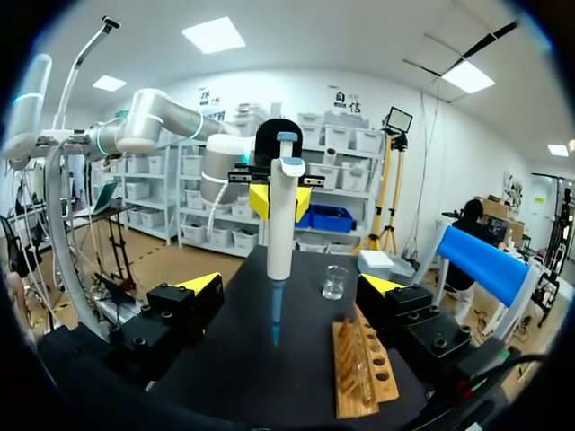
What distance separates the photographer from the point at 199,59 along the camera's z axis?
70.81 inches

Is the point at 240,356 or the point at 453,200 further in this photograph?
the point at 453,200

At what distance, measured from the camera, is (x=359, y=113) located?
215.6 cm

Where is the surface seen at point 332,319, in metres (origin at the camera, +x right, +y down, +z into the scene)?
(0.103, 0.271, 0.405)

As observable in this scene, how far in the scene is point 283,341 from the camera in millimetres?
327

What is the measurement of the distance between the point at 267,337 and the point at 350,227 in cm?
179.2

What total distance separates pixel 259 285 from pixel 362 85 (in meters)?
2.686

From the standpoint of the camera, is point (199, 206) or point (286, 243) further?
point (199, 206)

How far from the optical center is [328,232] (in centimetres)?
190.2

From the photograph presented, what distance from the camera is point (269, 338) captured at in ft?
1.086

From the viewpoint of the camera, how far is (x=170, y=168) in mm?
2289

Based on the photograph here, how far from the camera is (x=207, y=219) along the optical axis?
7.920ft

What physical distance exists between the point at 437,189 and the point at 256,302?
2917 millimetres

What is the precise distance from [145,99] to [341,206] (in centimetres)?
236.5

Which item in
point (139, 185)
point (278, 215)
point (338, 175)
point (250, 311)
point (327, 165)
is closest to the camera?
point (278, 215)

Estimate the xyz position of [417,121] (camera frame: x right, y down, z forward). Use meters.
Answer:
(1.800, -1.258, 2.055)

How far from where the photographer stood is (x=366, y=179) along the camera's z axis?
5.918 feet

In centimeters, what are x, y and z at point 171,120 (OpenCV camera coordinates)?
(-37.7, -27.9, 45.9)

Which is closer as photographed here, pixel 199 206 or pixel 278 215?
pixel 278 215

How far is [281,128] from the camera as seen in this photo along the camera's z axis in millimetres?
254

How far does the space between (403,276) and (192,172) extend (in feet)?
7.444

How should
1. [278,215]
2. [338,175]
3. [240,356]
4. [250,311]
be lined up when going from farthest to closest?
[338,175] → [250,311] → [240,356] → [278,215]

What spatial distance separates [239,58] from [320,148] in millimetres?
1765
